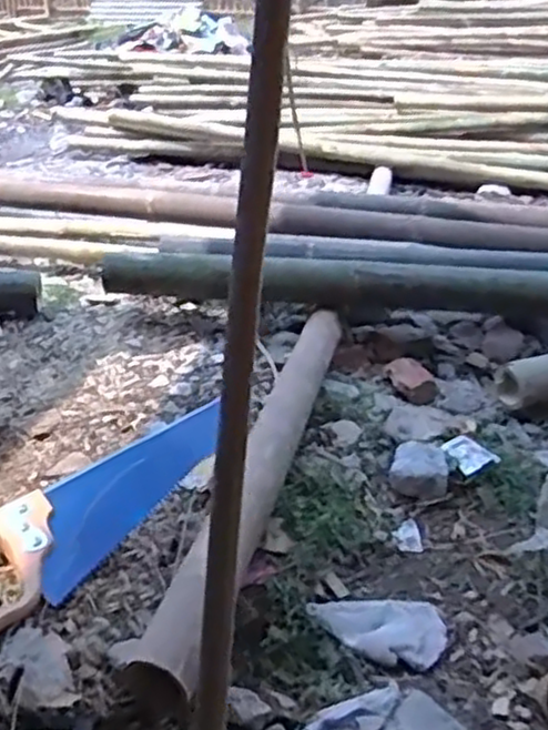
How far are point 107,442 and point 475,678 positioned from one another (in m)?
0.548

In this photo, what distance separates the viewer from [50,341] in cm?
135.8

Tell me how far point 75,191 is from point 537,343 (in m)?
1.164

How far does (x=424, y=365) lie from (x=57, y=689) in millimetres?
833

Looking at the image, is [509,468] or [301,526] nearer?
[301,526]

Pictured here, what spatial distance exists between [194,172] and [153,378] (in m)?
1.481

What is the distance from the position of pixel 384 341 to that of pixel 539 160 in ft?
4.861

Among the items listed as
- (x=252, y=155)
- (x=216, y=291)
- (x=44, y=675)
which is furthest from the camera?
(x=216, y=291)

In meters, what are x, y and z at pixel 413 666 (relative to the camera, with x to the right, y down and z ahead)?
(0.135, 0.296, 0.829)

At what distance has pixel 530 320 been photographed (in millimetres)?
1464

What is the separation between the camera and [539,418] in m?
1.196

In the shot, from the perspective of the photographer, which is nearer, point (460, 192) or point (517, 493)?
point (517, 493)

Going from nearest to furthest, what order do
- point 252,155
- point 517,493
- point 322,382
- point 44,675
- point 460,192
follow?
point 252,155, point 44,675, point 517,493, point 322,382, point 460,192

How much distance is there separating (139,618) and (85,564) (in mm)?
111

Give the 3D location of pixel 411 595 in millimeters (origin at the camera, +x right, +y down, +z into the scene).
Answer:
(151, 255, 928)

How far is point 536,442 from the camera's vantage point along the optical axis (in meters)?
1.167

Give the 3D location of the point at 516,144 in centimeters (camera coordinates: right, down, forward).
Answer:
(79.8, -73.2, 265.2)

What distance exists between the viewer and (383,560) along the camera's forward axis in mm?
965

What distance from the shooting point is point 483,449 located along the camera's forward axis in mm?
1104

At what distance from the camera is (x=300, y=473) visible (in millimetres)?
1071

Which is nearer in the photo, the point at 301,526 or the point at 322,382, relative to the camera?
the point at 301,526

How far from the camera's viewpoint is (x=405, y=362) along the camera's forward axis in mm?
1349

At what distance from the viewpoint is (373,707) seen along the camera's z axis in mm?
756
